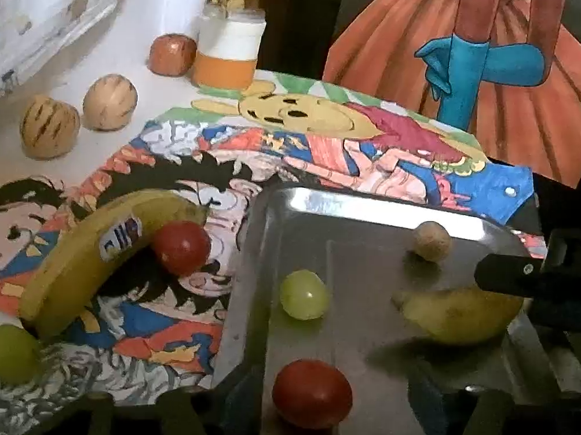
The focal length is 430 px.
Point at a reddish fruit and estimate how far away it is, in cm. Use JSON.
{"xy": [171, 54], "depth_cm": 48.3}
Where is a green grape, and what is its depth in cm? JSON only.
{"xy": [10, 350], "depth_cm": 13.4}
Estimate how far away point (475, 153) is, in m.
0.52
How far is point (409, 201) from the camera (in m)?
0.33
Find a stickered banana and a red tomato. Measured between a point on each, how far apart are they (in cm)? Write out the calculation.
Stickered banana: at (97, 260), depth ~ 18.4 cm
Red tomato: at (182, 247), depth ~ 21.3 cm
Gap in the image plane ~ 3.6 cm
Depth gap = 21.3 - 18.4 = 2.9 cm
Distance = sqrt(gap in the image plane**2 + depth gap**2) = sqrt(3.6**2 + 2.9**2) = 4.6 cm
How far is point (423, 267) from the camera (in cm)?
28.4
